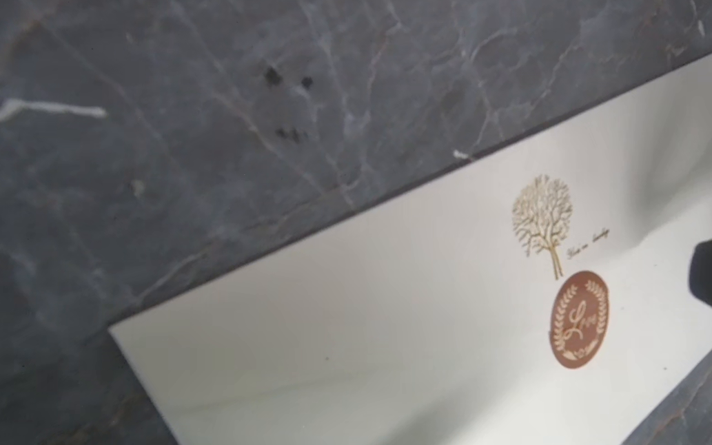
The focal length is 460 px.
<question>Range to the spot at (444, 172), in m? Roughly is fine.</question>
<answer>Looks like 0.11 meters.</answer>
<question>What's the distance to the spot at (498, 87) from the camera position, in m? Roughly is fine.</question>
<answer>0.12 meters.</answer>
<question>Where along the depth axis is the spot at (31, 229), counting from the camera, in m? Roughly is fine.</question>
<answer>Its depth is about 0.08 meters.</answer>
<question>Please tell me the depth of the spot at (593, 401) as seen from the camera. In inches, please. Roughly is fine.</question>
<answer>5 inches, roughly.</answer>
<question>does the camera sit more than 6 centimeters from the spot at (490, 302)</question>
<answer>yes</answer>
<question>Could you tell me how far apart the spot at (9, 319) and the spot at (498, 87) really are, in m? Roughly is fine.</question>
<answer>I get 0.11 meters.</answer>
